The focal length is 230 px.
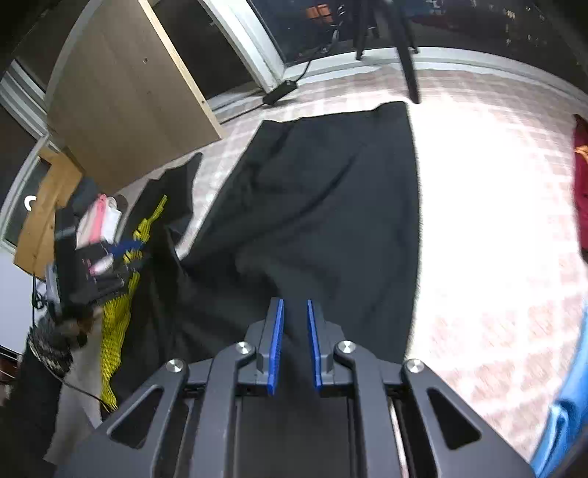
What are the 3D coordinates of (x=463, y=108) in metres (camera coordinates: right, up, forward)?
(0.224, 0.181, 0.190)

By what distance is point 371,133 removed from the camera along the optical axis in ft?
0.714

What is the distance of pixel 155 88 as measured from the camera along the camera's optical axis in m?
0.265

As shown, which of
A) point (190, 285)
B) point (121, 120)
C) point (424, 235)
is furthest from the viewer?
point (121, 120)

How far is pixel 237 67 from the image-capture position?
13.32 inches

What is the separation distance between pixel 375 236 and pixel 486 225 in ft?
0.339

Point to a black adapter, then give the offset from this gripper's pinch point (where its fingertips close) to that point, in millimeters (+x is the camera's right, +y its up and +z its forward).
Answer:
(280, 91), offset (-20, 292, 179)

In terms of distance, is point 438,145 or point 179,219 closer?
point 438,145

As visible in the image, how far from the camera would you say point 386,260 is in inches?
6.44

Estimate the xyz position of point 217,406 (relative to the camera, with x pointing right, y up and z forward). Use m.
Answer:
(-0.021, -0.044, 0.049)

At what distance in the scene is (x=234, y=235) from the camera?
22.8cm

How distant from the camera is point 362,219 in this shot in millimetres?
184

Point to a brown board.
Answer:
(121,96)

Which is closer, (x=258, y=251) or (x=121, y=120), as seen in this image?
(x=258, y=251)

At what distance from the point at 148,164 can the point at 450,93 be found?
1.940 feet

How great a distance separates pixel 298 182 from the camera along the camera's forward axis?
8.97 inches

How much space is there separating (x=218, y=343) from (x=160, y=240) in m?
0.178

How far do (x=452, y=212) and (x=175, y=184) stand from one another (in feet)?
1.269

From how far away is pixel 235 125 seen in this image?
0.355 meters
